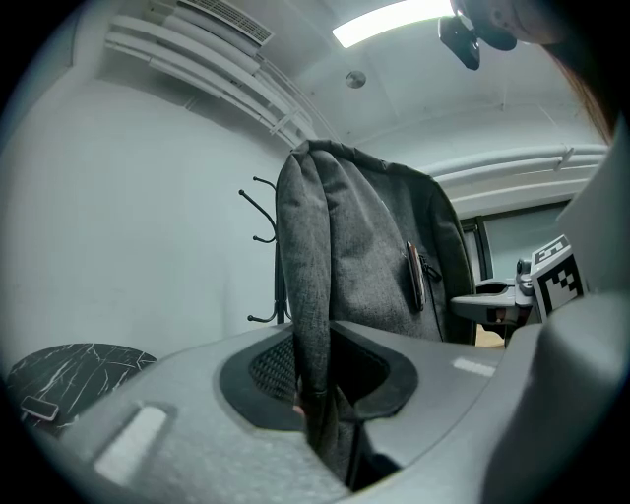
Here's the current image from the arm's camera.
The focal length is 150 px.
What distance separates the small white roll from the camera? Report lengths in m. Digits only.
not in this picture

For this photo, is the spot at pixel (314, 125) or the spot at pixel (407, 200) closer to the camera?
spot at pixel (407, 200)

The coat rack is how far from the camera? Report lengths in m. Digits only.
0.5

